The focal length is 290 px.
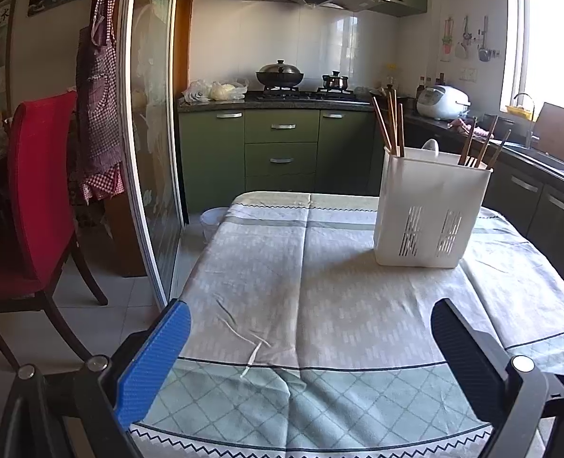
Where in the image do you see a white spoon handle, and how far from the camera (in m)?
(430, 145), 0.357 m

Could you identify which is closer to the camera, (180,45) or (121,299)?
(121,299)

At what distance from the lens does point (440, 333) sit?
97 millimetres

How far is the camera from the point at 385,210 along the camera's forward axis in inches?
13.97

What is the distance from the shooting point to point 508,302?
0.302 m

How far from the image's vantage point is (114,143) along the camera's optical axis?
39.40 inches

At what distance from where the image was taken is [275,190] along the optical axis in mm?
1941

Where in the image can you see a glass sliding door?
(155, 138)

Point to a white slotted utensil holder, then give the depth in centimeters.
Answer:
(429, 209), 33.8 centimeters

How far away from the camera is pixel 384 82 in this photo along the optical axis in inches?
84.51

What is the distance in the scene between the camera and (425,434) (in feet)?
0.586

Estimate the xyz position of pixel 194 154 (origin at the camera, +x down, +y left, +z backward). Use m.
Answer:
(-0.452, 0.539, -1.706)

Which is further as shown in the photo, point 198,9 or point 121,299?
point 198,9

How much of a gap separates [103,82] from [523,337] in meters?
1.330

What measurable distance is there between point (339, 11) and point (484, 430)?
2.554 meters

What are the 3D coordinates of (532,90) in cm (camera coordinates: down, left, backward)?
(-82.7, -146.3, -111.0)

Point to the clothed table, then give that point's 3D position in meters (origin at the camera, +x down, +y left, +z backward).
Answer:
(312,290), at (0.075, -0.037, -0.350)

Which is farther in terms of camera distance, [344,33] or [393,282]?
[344,33]

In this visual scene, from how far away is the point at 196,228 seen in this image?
1878 millimetres

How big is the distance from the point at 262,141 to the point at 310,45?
967 mm

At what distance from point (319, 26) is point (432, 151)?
83.58 inches

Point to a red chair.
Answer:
(33,200)
